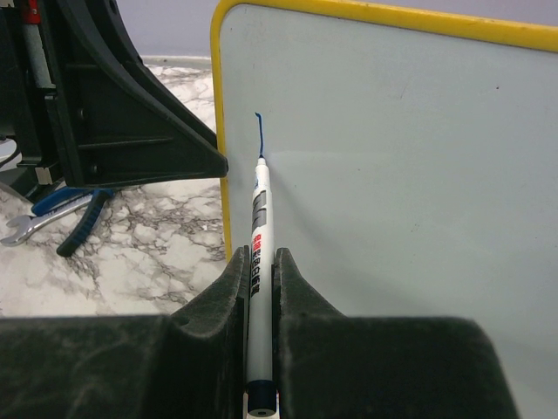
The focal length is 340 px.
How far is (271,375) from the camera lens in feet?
0.296

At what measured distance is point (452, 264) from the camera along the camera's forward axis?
149 mm

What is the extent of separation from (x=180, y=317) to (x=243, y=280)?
0.032 metres

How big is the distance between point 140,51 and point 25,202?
0.405 m

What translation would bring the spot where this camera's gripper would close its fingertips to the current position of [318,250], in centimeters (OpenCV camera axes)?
(2.7, 0.3, 5.1)

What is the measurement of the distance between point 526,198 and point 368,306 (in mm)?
103

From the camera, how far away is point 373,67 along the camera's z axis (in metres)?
0.133

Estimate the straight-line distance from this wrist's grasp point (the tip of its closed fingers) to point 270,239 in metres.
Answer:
0.009

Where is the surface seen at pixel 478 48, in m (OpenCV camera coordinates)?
(0.063, -0.053, 0.109)

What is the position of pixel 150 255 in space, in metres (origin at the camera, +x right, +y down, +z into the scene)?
(-0.163, 0.053, 0.422)

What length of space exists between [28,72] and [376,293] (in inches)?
8.14

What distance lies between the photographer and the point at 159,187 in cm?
48.5

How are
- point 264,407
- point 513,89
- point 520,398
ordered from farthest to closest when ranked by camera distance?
point 520,398
point 513,89
point 264,407

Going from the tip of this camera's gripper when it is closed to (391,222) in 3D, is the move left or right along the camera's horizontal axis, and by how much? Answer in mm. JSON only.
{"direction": "right", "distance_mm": 57}

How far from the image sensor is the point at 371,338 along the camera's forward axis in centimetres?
3.4

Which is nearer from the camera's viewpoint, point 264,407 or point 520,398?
point 264,407

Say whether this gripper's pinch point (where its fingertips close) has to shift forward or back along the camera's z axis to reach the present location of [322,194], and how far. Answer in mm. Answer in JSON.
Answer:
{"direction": "forward", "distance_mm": 30}

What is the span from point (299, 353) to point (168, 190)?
474mm

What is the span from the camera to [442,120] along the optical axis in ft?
0.412

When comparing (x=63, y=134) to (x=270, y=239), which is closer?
(x=270, y=239)

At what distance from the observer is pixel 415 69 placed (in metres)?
0.124

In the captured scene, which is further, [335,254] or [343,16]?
[335,254]

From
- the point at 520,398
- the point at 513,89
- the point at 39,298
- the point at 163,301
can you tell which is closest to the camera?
the point at 513,89

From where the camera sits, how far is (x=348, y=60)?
138 millimetres

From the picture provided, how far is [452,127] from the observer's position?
0.409 ft

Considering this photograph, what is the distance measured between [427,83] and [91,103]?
6.37 inches

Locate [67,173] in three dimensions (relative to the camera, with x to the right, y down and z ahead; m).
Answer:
(-0.115, -0.021, 0.182)
